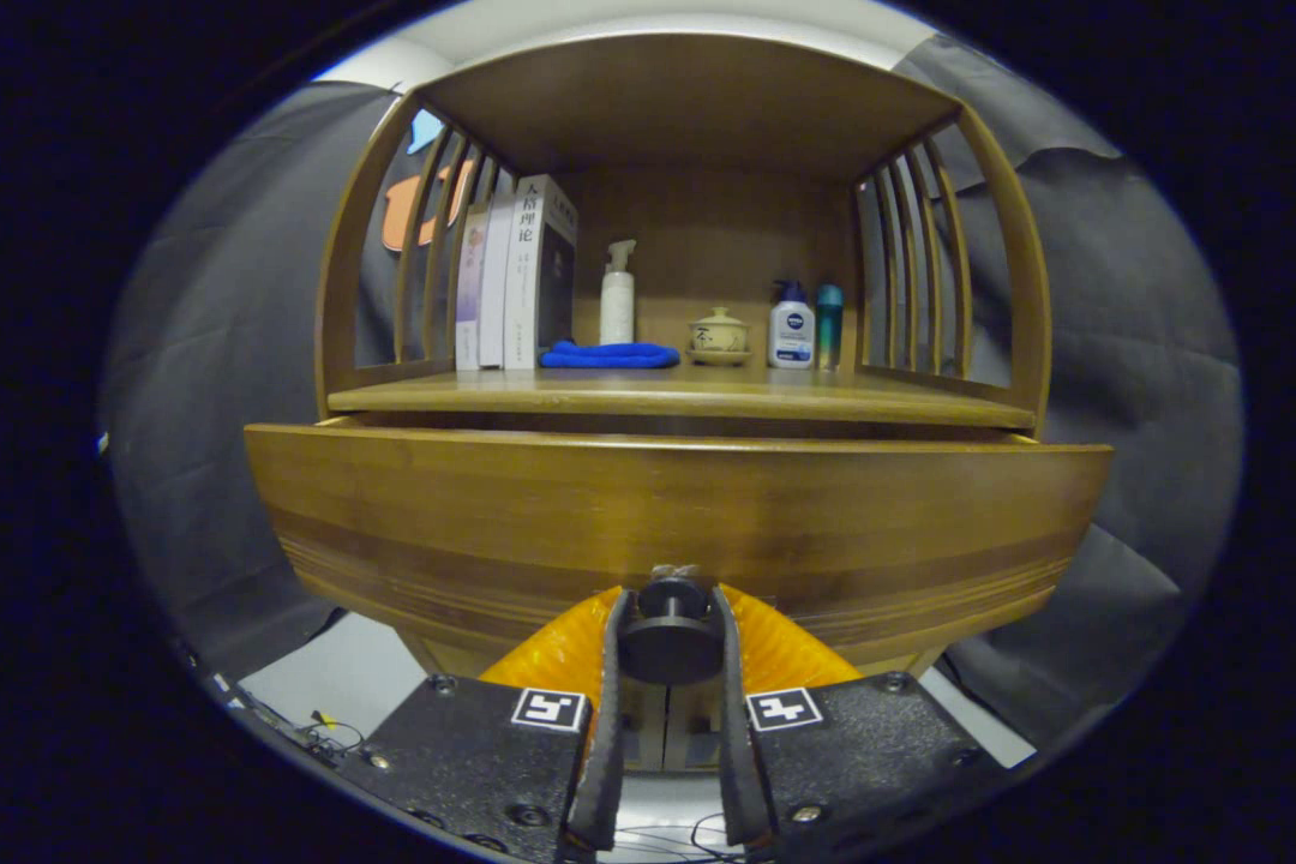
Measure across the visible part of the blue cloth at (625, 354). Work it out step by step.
Physical size ≈ 14.8 cm
Endpoints: (545, 354), (677, 354)
Size in the image = 677 - 545 = 132 px
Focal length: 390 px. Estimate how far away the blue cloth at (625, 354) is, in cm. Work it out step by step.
Depth = focal length · physical size / size in the image = 390 · 14.8 / 132 = 43.7 cm
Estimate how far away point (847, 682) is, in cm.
6.2
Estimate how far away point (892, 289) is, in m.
0.402
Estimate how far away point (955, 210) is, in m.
0.235
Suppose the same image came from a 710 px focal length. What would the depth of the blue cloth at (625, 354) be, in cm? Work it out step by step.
Depth = focal length · physical size / size in the image = 710 · 14.8 / 132 = 79.6 cm
